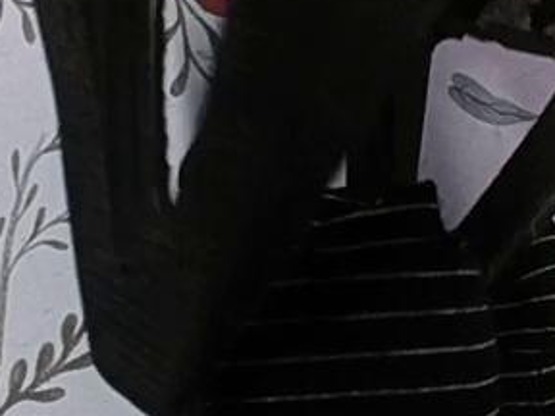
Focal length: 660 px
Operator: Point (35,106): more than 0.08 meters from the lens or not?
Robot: Yes.
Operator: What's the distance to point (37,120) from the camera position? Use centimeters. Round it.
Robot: 12 centimeters.
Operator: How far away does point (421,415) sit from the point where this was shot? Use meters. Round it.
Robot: 0.08 meters.
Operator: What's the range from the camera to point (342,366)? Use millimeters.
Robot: 82 millimeters.
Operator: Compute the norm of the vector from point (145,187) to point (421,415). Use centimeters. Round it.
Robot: 5 centimeters.
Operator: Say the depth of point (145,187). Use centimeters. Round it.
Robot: 7 centimeters.
